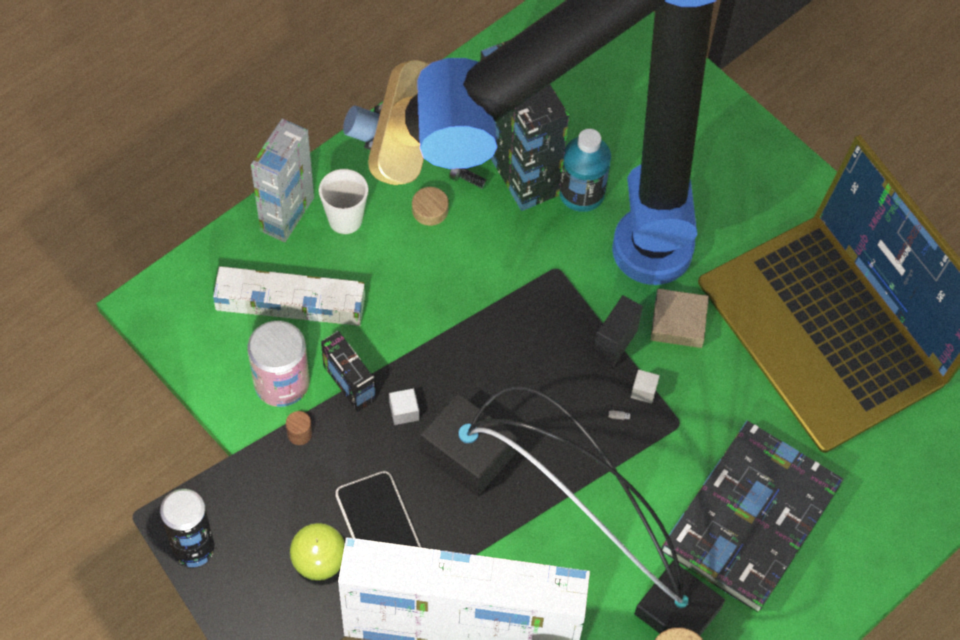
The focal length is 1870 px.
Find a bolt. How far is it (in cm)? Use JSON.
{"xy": [468, 177], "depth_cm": 263.0}
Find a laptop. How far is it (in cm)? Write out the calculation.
Location: (848, 305)
Opposite edges: (762, 372), (937, 230)
Span in pixels = √((937 - 762)² + (372 - 230)²) = 225 px
Real span ≈ 29.9 cm
Distance = focal length · real span / span in pixels = 1870 · 29.9 / 225 = 248.5 cm
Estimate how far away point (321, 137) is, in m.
3.411
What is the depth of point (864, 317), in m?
2.549
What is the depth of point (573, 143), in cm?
255.4
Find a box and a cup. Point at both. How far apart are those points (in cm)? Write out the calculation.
Box: at (679, 318), depth ≈ 252.6 cm
Cup: at (344, 199), depth ≈ 260.8 cm
Gap across the image ≈ 48.7 cm
Depth gap = 260.8 - 252.6 = 8.2 cm
Total distance = √(gap across the image² + depth gap²) = √(48.7² + 8.2²) = 49.4 cm
